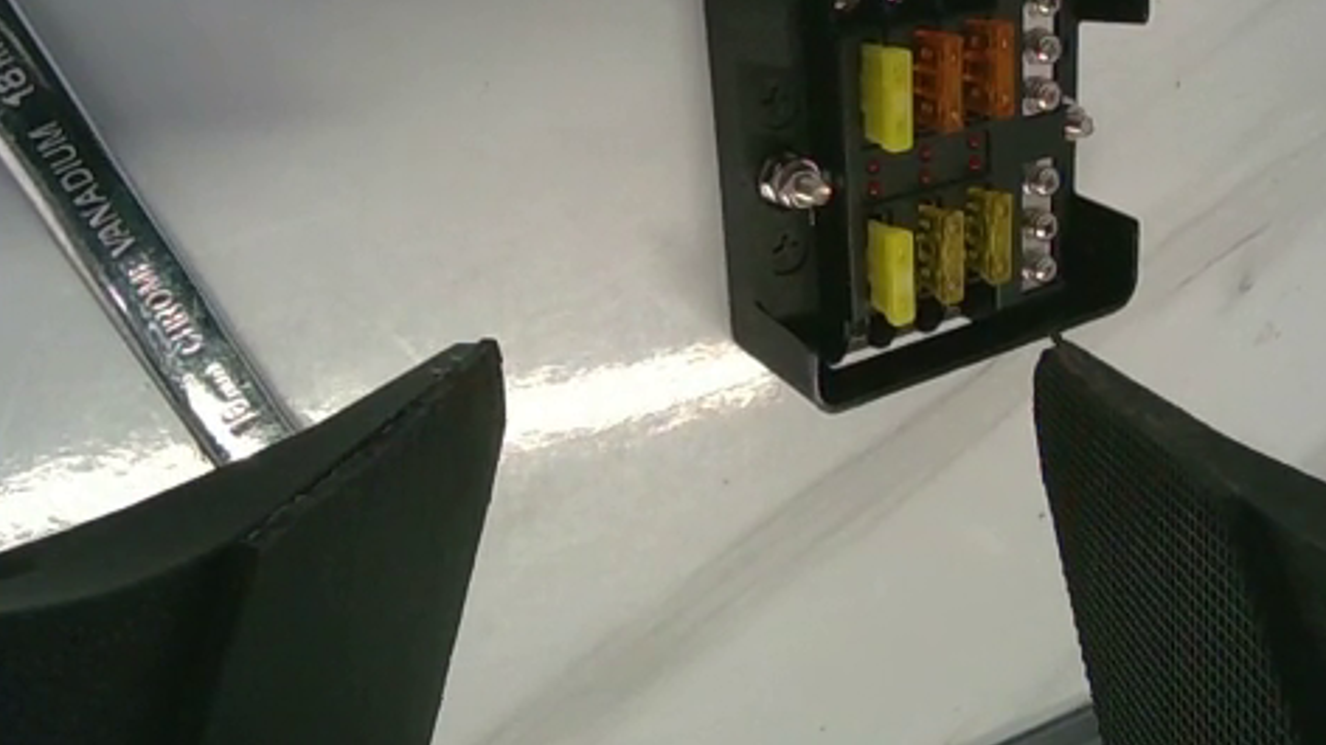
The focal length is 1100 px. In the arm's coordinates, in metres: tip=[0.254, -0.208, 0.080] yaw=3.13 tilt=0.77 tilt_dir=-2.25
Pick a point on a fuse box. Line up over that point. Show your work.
Fuse box: at (934, 170)
Where the gripper would land: (542, 219)
Offset right in the picture ≈ 0.073 m
Offset up in the picture ≈ 0.006 m
Picture right, in the arm's axes = (cos(yaw), sin(yaw)) = (cos(3.13), sin(3.13)) = (-1.000, 0.012)
Picture up, in the arm's axes = (-sin(yaw), cos(yaw)) = (-0.012, -1.000)
Move = offset right · picture right + offset up · picture up = 0.073 · (-1.000, 0.012) + 0.006 · (-0.012, -1.000) = (-0.073, -0.005) m
Goal = tip + move = (0.254, -0.208) + (-0.073, -0.005) = (0.181, -0.213) m
Distance to move = √((-0.073)² + (-0.005)²) = 0.073 m
Lined up before moving (within 0.02 m)? 0.073 ≥ 0.02, so no
